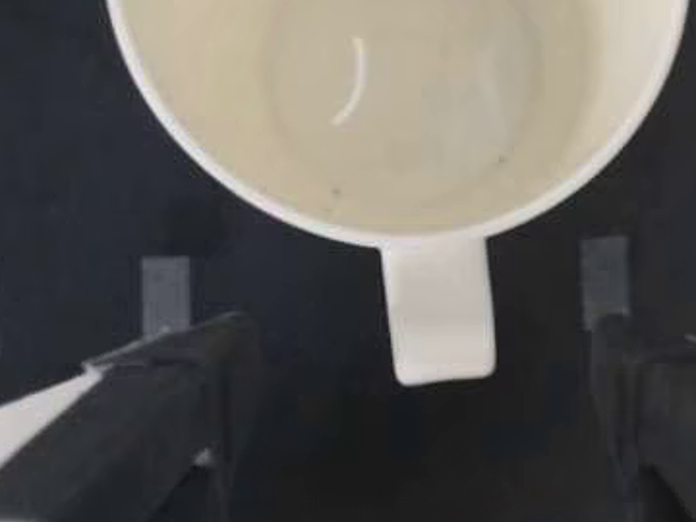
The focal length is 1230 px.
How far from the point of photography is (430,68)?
25.2 centimetres

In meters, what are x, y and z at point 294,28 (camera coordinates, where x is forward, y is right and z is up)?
(0.253, -0.011, 0.047)

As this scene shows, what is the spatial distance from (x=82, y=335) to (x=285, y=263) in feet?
0.143

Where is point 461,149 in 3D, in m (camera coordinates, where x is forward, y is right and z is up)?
(0.251, 0.023, 0.022)

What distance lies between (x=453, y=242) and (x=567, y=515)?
99mm

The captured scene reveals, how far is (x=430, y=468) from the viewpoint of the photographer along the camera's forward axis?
0.819 feet

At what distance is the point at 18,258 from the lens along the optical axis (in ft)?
0.833

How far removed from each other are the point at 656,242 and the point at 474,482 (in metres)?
0.062

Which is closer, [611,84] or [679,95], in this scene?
[611,84]

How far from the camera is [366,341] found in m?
0.251

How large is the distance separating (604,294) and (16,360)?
0.394 feet

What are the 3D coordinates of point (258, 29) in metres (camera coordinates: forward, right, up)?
(0.241, -0.017, 0.044)

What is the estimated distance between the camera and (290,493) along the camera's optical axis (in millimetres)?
250

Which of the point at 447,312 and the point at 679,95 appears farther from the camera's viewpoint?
the point at 679,95

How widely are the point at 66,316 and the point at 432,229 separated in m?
0.106

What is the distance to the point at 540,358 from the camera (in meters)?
0.250

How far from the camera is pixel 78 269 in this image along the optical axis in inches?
9.97

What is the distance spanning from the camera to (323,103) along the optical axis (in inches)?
9.91

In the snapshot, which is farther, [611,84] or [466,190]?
[466,190]

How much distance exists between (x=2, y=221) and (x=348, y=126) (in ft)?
0.238

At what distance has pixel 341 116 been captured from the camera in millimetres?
251
